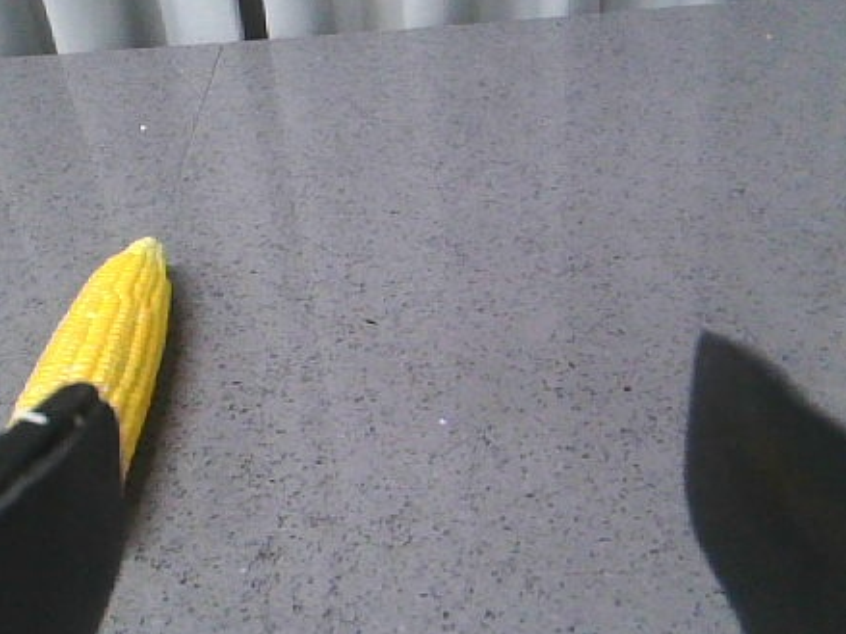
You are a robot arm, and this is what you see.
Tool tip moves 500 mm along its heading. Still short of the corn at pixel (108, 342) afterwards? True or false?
False
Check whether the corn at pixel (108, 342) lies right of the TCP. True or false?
False
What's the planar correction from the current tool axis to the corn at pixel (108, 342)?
Left by 124 mm, down by 133 mm
